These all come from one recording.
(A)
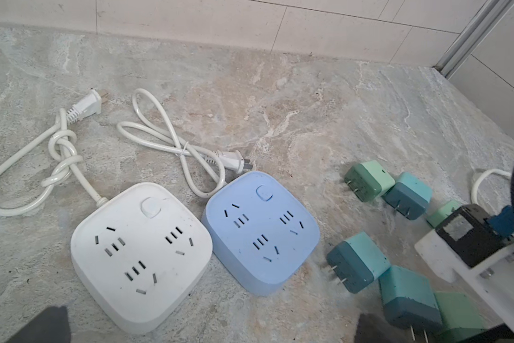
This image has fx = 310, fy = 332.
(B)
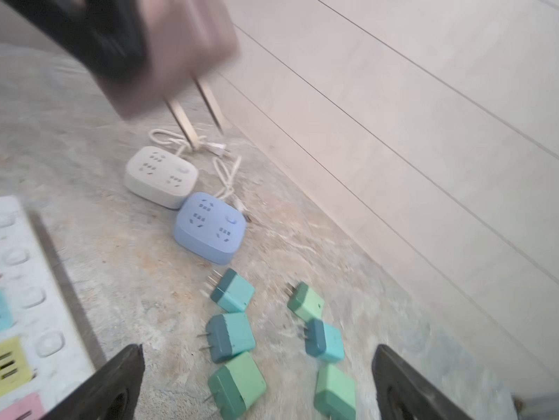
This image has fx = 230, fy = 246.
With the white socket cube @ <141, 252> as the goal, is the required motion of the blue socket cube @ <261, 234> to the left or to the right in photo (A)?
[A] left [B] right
A
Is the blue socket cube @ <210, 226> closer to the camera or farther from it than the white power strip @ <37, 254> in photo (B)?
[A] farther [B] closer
A
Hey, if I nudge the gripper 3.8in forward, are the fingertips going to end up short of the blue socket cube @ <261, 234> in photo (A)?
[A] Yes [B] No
A
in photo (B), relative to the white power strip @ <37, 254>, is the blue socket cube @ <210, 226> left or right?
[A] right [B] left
A
